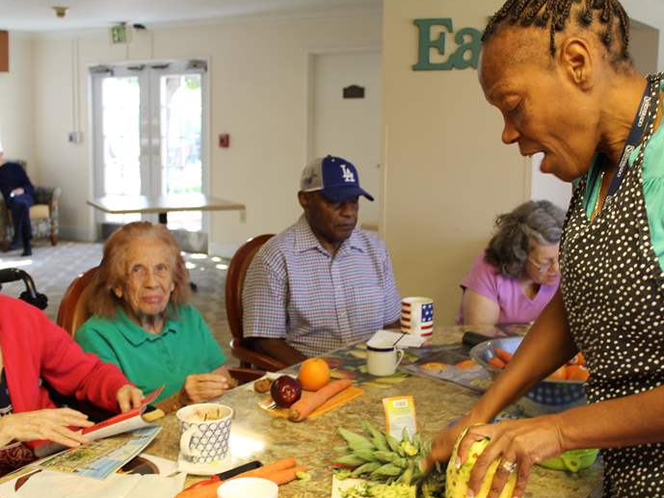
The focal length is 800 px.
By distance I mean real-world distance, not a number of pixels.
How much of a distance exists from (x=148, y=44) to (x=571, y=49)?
9.18m

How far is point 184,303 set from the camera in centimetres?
246

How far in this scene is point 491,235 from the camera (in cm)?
418

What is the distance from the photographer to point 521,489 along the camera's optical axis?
3.70 ft

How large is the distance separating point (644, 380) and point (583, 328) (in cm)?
12

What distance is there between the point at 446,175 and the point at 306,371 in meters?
2.51

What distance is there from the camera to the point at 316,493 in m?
1.37

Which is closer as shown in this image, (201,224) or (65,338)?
(65,338)

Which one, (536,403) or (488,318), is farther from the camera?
(488,318)

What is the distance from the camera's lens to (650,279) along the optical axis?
1.04 meters

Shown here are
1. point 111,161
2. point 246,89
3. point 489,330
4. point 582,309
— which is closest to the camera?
point 582,309

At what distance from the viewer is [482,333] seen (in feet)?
8.49

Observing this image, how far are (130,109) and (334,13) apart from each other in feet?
10.9

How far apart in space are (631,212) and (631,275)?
85 mm

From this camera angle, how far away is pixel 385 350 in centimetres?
208

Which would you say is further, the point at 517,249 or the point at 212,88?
the point at 212,88

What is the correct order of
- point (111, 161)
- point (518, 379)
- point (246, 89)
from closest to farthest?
1. point (518, 379)
2. point (246, 89)
3. point (111, 161)

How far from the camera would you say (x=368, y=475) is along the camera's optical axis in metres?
1.43

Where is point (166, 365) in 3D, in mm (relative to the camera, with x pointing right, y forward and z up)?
(-494, 2384, -348)

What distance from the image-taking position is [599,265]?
1.10m

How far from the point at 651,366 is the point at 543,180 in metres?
3.22

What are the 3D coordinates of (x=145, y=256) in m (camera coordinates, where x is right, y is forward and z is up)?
(-0.54, 2.32, -0.02)

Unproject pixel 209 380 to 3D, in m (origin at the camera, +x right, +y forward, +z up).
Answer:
(-0.30, 1.97, -0.32)
